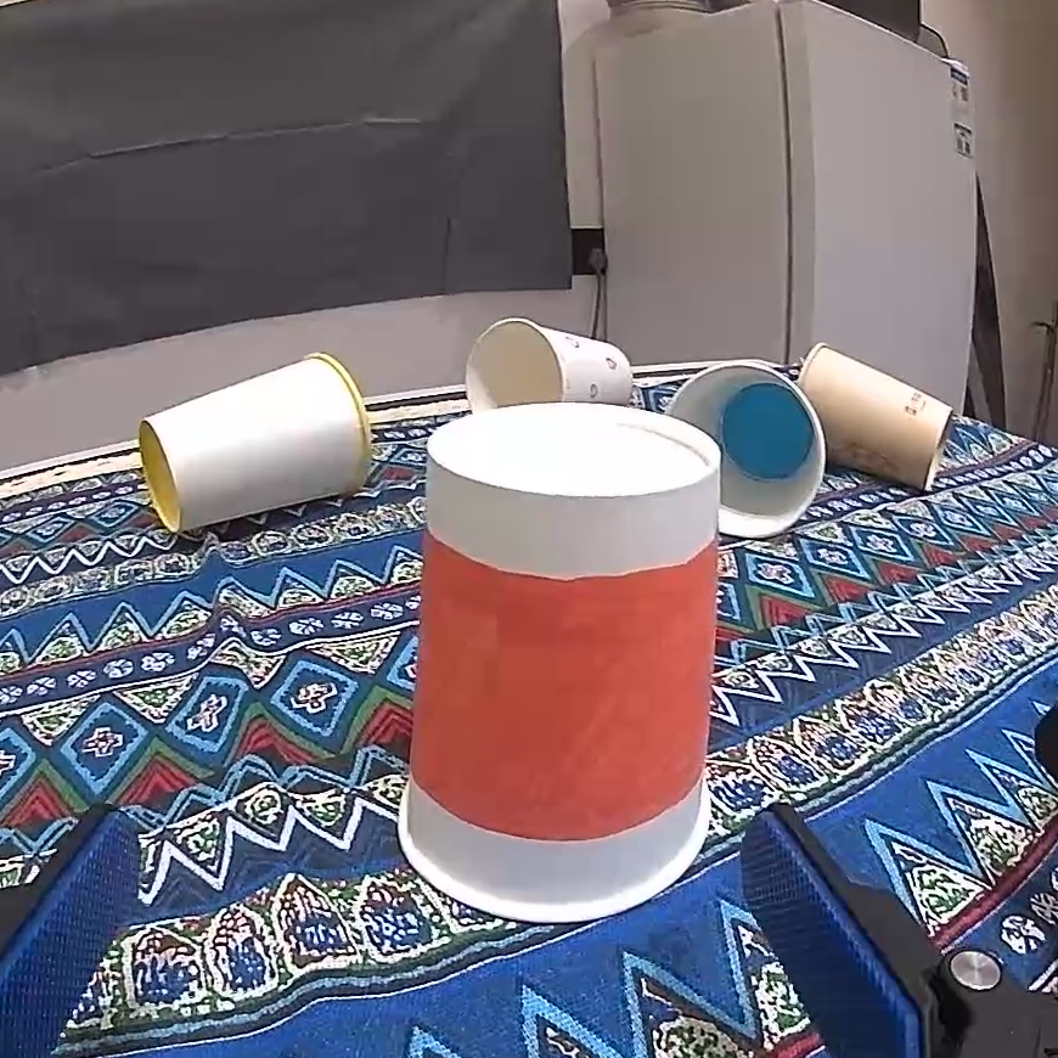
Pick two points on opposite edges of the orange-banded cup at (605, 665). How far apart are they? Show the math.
True size ~ 5.5 cm
Edges: (418, 654), (711, 672)
Size in pixels = sqrt((711 - 418)**2 + (672 - 654)**2) = 294 px
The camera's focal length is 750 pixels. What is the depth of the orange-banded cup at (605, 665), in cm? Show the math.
Depth = focal length * true size / size in pixels = 750 * 5.5 / 294 = 14.0 cm
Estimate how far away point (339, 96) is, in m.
0.964
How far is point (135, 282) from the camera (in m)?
0.985
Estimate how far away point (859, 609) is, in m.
0.249
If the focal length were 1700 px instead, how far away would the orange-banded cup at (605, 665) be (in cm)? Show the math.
Depth = focal length * true size / size in pixels = 1700 * 5.5 / 294 = 31.8 cm
